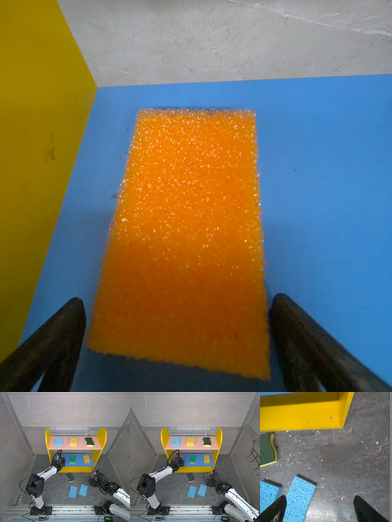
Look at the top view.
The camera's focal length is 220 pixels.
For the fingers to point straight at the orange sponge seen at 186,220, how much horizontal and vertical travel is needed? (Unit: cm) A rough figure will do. Right: 0 cm and up: 3 cm
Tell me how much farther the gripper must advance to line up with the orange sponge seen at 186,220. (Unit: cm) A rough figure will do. Approximately 2 cm
